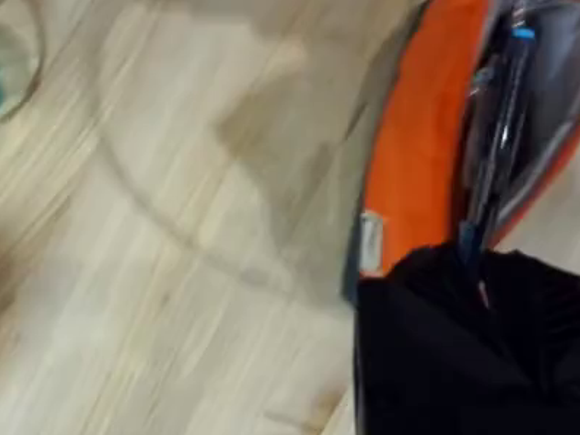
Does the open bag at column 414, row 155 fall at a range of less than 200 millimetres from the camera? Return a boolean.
False
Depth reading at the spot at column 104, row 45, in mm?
340
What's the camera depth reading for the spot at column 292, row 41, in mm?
336
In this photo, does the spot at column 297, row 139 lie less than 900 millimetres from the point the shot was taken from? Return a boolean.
True
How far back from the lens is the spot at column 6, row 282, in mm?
374
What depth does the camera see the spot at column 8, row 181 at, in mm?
359
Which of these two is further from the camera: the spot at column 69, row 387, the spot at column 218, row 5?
spot at column 69, row 387
